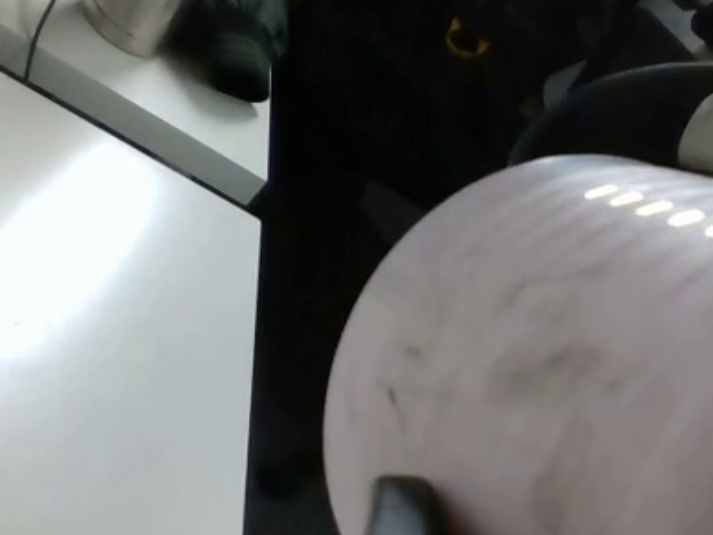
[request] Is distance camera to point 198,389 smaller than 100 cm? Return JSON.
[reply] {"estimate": true}
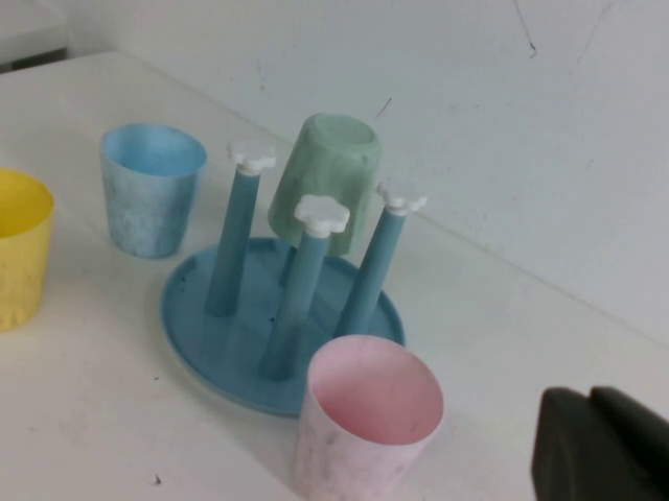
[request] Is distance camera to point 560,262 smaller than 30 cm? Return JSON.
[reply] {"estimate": false}
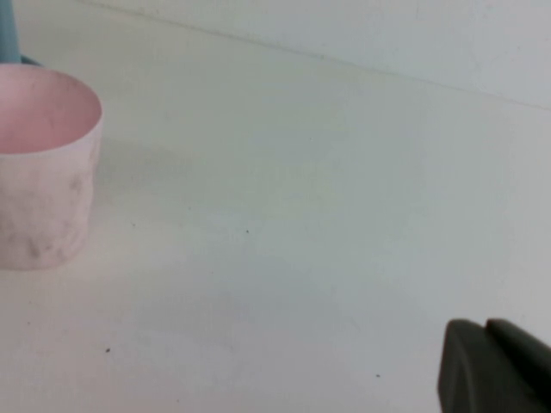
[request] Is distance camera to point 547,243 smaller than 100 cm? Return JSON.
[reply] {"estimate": true}
